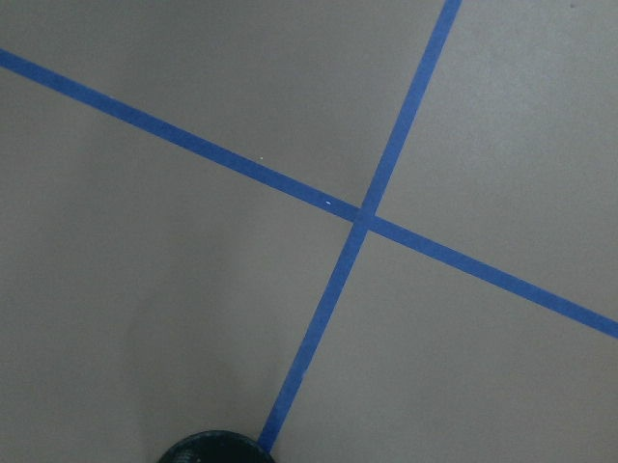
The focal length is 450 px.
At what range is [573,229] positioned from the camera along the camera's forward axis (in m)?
0.288

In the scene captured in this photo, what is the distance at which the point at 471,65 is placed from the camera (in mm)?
287

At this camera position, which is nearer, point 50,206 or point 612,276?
point 50,206

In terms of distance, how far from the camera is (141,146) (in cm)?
27.2

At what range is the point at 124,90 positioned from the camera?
0.894ft

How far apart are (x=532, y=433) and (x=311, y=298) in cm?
16.6

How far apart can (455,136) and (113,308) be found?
0.237 m

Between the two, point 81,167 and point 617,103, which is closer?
point 81,167

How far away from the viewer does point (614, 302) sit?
28.9 centimetres

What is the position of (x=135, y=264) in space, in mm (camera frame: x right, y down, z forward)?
(-105, 21, 269)

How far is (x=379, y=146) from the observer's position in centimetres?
28.1

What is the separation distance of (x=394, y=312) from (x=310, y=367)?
0.204 feet

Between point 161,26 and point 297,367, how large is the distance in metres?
0.227

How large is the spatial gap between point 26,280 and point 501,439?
1.011 ft

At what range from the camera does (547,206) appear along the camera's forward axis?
28.8 cm

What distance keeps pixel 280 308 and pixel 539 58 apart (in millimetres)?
233

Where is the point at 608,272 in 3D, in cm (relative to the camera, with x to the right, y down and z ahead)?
(19.5, 2.8, 28.9)

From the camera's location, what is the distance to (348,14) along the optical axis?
28.3cm

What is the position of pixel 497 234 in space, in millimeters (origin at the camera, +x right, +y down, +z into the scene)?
(120, 3, 285)

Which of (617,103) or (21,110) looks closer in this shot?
(21,110)

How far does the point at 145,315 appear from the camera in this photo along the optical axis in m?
0.269
